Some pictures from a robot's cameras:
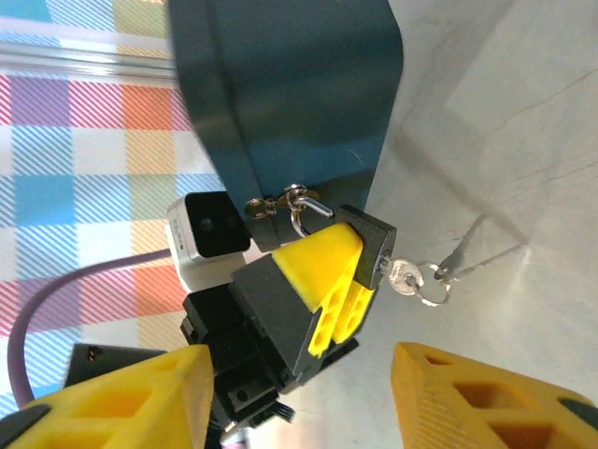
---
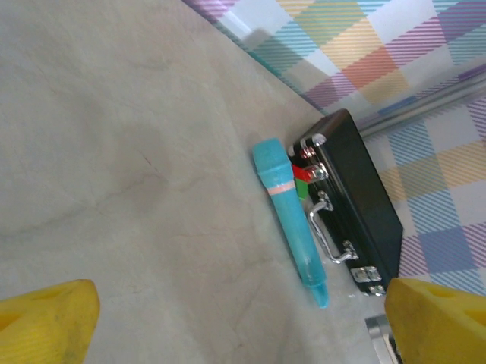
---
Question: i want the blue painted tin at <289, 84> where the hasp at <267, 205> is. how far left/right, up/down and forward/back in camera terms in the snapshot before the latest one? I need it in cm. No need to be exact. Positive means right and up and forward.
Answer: -1, -4, 7

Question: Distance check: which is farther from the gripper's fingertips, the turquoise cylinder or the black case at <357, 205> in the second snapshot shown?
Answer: black case

